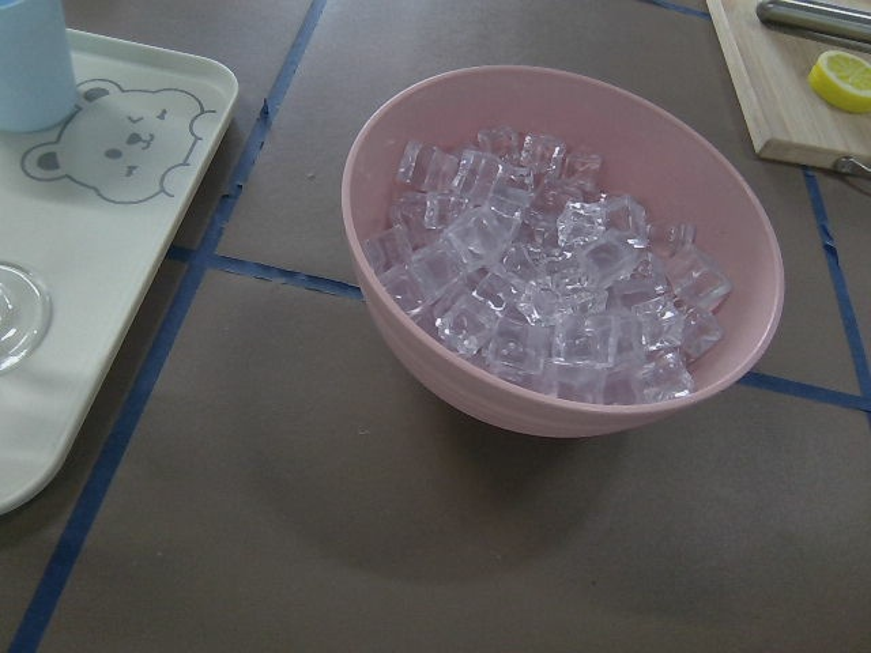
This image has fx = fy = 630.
The real-world width of the ice near x=428, y=169 is close to 2.8 cm.
The distance between the lens and the ice near x=428, y=169 is 32.6 cm.
